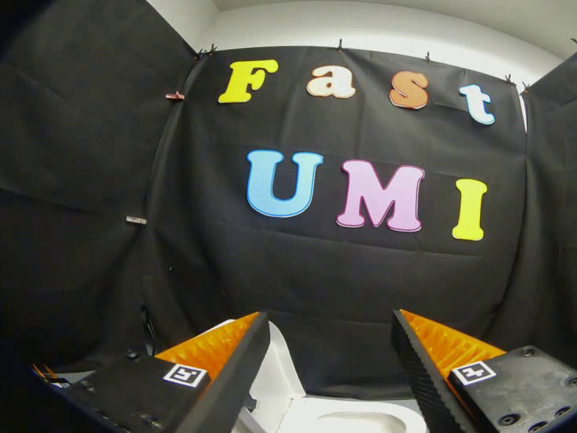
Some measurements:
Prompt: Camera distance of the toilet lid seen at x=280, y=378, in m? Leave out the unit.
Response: 0.593

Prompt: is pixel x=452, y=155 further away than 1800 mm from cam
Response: No.

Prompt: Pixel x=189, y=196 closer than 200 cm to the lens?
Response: Yes.

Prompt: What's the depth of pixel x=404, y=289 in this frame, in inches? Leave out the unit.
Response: 36.6

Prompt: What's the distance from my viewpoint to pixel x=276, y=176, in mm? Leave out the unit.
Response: 1106

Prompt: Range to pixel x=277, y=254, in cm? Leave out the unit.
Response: 102.7

